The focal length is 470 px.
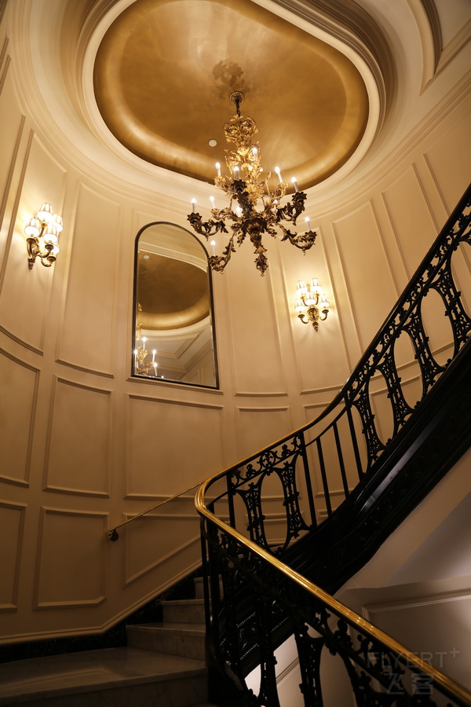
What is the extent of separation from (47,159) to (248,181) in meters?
2.49

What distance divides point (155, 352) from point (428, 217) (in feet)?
12.8

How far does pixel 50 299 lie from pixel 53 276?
1.03 ft

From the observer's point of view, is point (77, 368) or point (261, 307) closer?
point (77, 368)

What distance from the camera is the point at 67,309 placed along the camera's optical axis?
5320 millimetres

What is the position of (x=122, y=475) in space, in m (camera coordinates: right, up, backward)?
(-1.20, -1.29, -4.95)

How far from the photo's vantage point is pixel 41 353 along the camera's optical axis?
4766mm

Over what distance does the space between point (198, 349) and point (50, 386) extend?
83.7 inches

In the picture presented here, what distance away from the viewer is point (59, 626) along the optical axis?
3971 mm

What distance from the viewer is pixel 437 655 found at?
3404mm

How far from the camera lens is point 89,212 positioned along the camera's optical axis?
6156 mm

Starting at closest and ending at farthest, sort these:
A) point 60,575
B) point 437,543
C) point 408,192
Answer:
1. point 437,543
2. point 60,575
3. point 408,192

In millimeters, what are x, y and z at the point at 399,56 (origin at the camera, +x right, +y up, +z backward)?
(2050, 3703, -5828)

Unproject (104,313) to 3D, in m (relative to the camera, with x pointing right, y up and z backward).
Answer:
(-1.60, 0.48, -5.70)

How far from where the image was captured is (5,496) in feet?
13.1

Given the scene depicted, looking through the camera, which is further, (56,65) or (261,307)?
(261,307)

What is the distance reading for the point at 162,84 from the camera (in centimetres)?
589

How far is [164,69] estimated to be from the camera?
18.9 feet

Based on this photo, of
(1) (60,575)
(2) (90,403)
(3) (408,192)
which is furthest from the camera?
(3) (408,192)

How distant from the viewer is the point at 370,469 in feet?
11.4

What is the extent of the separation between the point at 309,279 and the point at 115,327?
120 inches

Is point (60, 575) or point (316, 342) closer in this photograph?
point (60, 575)

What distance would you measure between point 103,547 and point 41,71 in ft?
17.0
